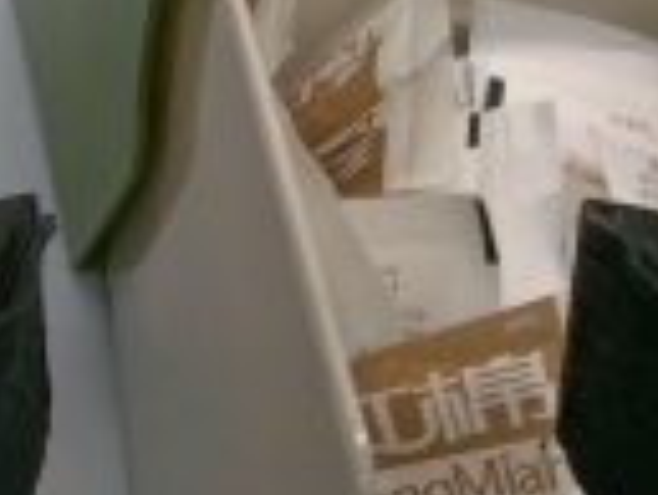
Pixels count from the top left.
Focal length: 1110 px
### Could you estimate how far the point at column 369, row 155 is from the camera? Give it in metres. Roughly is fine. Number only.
0.19

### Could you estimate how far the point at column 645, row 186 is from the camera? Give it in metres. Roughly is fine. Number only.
0.19

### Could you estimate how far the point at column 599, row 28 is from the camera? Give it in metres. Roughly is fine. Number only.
0.23

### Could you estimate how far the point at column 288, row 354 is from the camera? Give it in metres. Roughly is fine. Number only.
0.13

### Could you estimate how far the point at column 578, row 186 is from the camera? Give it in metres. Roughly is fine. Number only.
0.20

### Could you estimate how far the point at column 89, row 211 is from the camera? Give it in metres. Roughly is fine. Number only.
0.24

